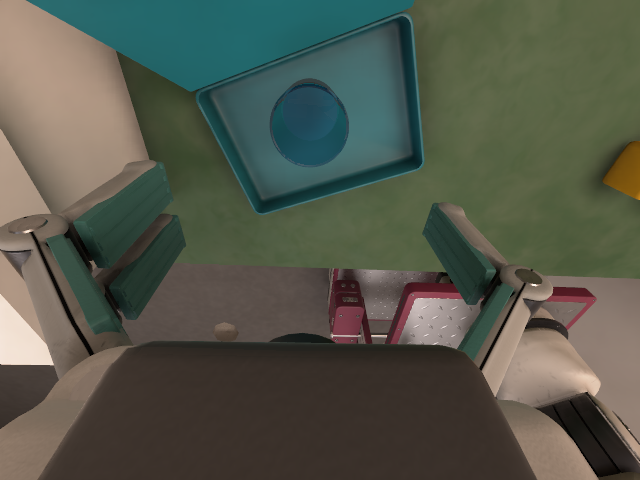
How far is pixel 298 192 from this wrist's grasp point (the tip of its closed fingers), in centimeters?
21.3

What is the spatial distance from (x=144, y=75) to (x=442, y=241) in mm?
316

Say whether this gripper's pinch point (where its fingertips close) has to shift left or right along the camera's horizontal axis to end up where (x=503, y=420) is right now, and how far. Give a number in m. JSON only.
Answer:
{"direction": "right", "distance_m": 0.020}

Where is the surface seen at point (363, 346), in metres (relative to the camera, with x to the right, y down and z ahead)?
(0.004, 0.009, 0.024)

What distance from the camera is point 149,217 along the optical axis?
0.106m

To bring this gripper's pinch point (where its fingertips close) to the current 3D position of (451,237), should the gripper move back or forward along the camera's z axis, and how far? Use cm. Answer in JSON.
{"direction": "back", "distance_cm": 2.0}

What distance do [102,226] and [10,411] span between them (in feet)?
12.920

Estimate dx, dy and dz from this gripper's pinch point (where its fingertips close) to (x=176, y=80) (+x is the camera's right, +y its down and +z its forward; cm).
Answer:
(-10.8, -11.5, 8.8)

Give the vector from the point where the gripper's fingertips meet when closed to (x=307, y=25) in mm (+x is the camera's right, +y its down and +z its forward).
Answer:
(-2, -142, 66)

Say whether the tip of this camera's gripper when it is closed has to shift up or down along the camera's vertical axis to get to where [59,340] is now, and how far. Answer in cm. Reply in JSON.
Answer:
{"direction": "down", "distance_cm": 3.2}

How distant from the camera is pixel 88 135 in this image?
228 millimetres

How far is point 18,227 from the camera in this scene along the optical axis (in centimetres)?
7.0

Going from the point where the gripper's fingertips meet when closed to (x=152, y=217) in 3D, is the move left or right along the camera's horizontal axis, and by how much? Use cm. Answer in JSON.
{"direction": "left", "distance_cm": 5.9}

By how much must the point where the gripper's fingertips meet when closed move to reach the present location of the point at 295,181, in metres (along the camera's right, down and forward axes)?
(-0.023, -0.059, 0.203)

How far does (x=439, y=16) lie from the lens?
247 mm

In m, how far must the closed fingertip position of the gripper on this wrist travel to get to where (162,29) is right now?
0.143

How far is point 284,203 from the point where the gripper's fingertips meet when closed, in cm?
20.1

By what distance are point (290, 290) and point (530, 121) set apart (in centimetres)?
144.0

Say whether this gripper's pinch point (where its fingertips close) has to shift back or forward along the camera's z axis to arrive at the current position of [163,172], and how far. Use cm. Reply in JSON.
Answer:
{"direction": "back", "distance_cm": 1.8}

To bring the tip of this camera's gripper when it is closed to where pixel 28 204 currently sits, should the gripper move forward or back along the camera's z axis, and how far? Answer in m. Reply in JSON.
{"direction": "forward", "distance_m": 0.030}
